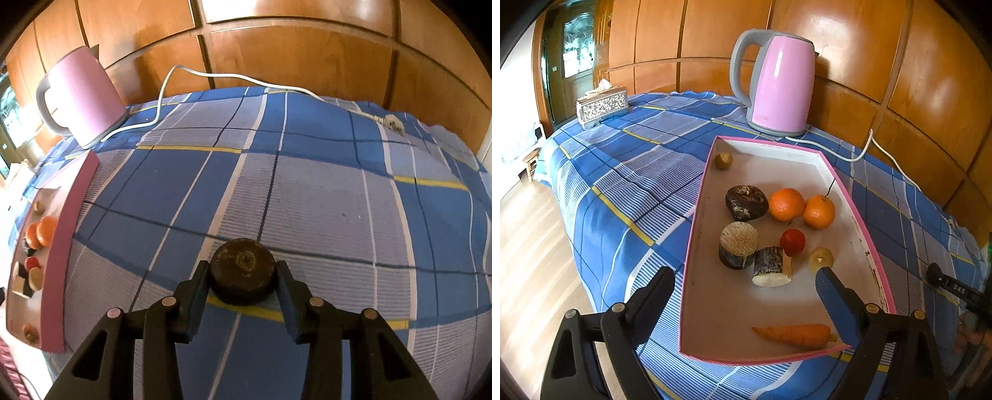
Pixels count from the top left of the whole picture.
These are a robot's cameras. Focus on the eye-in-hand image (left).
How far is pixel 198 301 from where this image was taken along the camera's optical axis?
8.0 cm

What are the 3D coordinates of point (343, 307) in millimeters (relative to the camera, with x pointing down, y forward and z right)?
(62, 103, 69)

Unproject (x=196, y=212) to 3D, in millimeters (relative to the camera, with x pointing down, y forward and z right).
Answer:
(-2, 165, -41)

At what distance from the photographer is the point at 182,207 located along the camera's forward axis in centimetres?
17.0

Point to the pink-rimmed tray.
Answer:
(62, 245)

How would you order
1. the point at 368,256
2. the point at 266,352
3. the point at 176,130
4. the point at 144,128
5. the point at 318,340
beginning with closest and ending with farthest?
the point at 318,340 → the point at 266,352 → the point at 368,256 → the point at 176,130 → the point at 144,128

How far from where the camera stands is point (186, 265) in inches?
5.35

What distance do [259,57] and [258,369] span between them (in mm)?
449

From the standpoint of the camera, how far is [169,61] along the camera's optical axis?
0.310 meters

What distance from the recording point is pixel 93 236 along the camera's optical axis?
160mm

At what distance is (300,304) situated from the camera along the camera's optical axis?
71 mm

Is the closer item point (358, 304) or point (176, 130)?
point (358, 304)

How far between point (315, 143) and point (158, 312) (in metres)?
0.222

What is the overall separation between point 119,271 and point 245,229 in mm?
117

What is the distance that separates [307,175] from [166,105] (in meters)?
0.340

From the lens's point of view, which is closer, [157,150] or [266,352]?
[266,352]

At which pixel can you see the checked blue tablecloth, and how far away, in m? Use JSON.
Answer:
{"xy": [323, 200], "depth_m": 0.156}

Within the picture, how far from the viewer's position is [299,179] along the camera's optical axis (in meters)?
0.173

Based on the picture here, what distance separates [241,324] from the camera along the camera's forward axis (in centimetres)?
10.7
